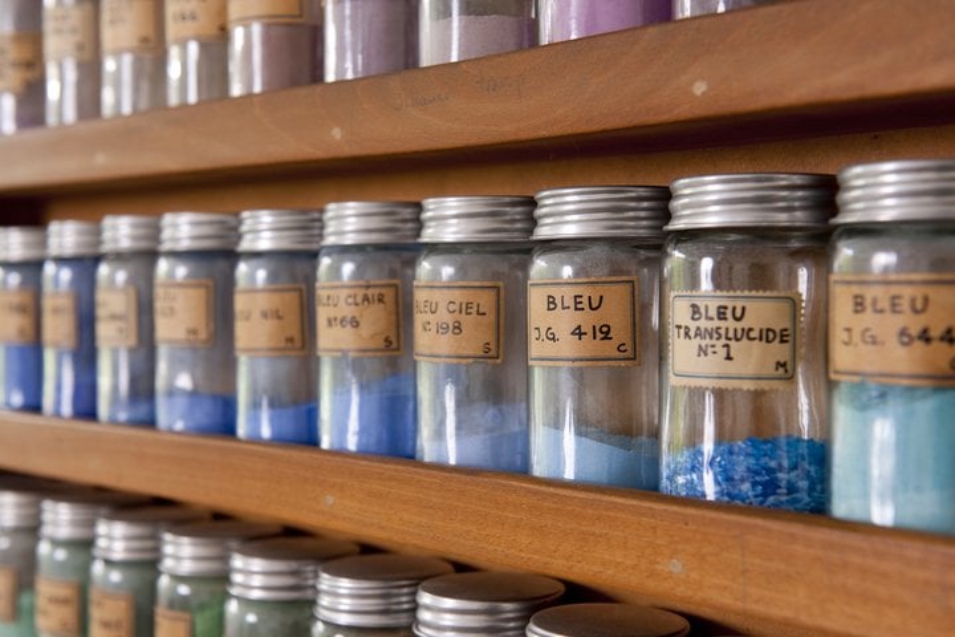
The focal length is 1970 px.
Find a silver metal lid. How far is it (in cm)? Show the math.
Position in the image: (752, 201)
Edge pixels: (670, 205), (834, 198)
Apparent span = sqrt((834 - 670)^2 + (205 - 198)^2) = 164 px
Physical span: about 5.3 cm
Distance = focal length * physical span / apparent span = 1970 * 5.3 / 164 = 63.7 cm
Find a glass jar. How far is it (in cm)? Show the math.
Position in the image: (746, 339)
Edge pixels: (743, 503), (748, 174)
Apparent span = sqrt((748 - 743)^2 + (503 - 174)^2) = 329 px
Physical span: about 10.5 cm
Distance = focal length * physical span / apparent span = 1970 * 10.5 / 329 = 62.9 cm
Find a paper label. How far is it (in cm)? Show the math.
Position in the image: (734, 339)
Edge pixels: (670, 340), (797, 337)
Apparent span = sqrt((797 - 670)^2 + (340 - 337)^2) = 127 px
Physical span: about 4.0 cm
Distance = focal length * physical span / apparent span = 1970 * 4.0 / 127 = 62.0 cm
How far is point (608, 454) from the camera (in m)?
0.674
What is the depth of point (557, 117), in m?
0.668
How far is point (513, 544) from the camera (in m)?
0.669
